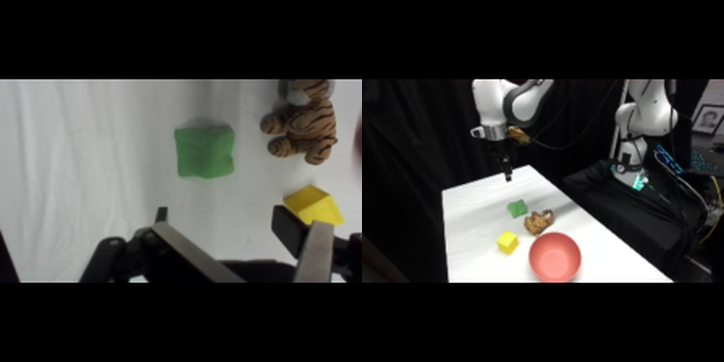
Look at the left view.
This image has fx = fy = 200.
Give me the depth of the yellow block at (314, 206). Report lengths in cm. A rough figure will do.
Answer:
Around 30 centimeters.
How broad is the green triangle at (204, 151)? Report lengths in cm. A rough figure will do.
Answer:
Around 9 centimeters.
